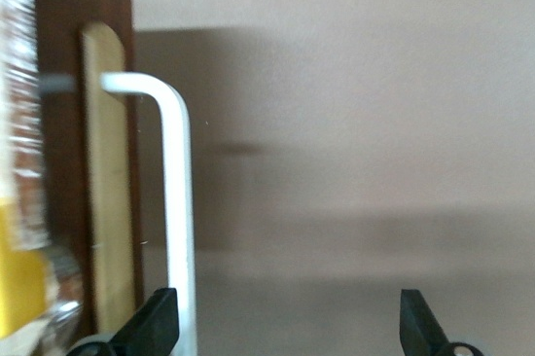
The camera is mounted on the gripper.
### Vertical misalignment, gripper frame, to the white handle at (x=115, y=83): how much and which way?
0.092 meters up.

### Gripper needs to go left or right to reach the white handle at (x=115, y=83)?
Left.

